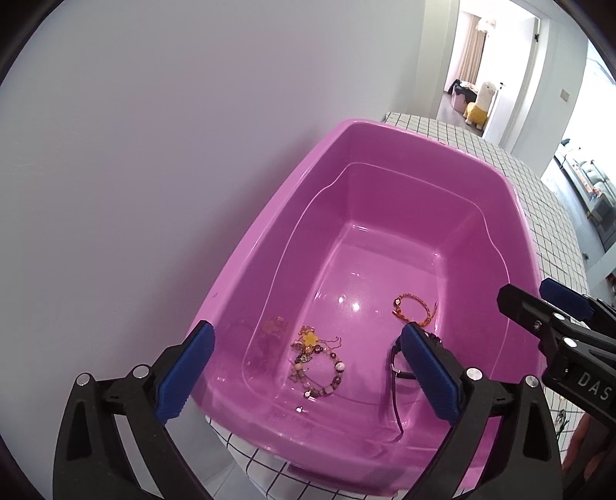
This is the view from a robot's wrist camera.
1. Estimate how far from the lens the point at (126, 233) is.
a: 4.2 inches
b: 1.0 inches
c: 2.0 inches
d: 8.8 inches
a
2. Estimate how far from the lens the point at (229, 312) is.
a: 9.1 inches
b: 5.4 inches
b
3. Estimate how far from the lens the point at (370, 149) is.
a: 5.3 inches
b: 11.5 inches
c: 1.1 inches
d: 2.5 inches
b
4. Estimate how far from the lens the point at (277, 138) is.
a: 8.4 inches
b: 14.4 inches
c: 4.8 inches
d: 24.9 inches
a
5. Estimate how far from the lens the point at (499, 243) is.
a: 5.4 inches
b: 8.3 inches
b
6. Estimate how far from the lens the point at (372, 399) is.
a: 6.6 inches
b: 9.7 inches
b
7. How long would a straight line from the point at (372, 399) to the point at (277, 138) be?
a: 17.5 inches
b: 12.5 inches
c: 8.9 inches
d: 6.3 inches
b
